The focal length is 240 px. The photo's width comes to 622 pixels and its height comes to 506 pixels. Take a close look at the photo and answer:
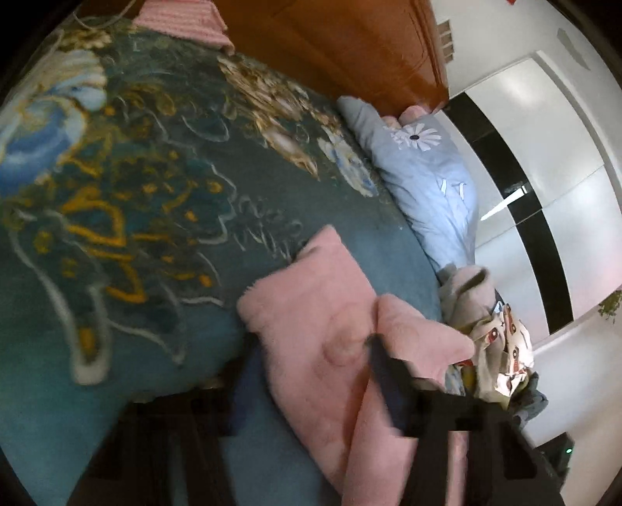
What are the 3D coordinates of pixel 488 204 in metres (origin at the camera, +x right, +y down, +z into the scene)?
(1.282, -0.502, 1.358)

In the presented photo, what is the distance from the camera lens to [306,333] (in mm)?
135

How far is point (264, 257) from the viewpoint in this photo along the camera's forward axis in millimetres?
158

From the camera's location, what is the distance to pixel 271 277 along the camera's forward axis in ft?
0.455

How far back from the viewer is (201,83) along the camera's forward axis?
192mm

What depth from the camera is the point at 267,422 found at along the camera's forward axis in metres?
0.103

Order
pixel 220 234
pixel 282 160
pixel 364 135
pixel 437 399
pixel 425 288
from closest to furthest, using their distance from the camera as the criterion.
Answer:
1. pixel 437 399
2. pixel 220 234
3. pixel 282 160
4. pixel 425 288
5. pixel 364 135

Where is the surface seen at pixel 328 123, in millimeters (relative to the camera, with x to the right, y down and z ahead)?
(34, -364, 498)

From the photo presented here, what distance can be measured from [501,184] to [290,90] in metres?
1.669

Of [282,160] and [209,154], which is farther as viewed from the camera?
[282,160]

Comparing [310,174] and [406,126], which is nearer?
[310,174]

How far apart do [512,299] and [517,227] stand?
572 millimetres

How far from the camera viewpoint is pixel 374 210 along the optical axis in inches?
16.54

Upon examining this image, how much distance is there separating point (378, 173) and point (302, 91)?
315mm

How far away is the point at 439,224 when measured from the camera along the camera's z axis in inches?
24.83

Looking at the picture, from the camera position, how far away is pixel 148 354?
0.077m

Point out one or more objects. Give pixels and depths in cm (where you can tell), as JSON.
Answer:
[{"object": "light blue quilt", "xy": [420, 167], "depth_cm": 77.4}, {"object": "teal floral blanket", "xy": [136, 202], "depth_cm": 9.7}, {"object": "white wardrobe", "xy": [544, 156]}, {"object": "pink fleece garment", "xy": [331, 311]}]

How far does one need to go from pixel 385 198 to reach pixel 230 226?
0.481 m
